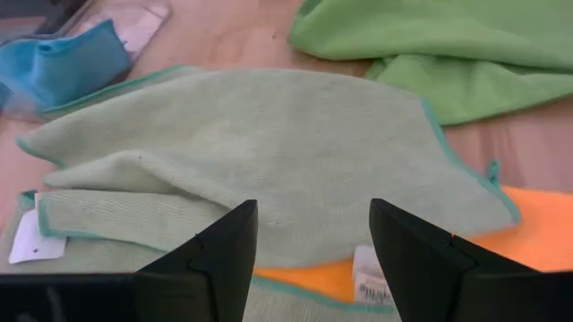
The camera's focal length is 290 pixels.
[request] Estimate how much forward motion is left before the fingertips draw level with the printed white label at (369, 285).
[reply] about 1.7 inches
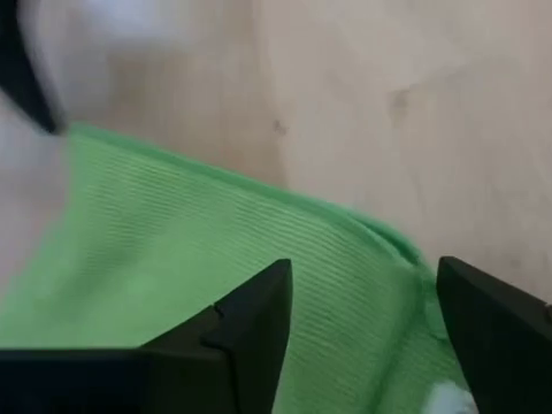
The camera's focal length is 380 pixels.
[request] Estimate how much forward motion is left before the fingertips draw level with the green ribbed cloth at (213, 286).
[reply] about 1.3 inches
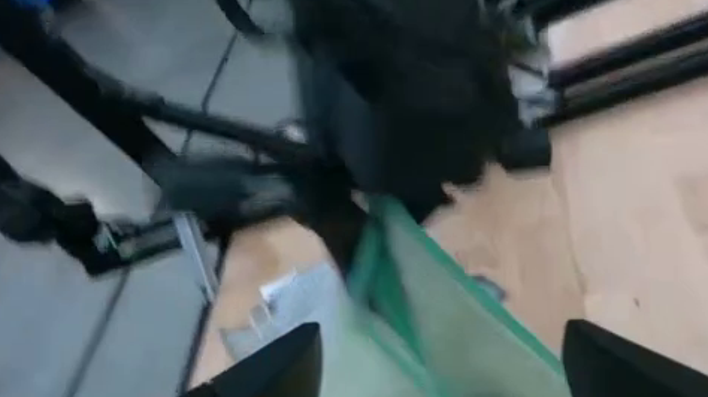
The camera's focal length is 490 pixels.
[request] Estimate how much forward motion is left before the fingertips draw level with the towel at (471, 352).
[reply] about 3.7 inches
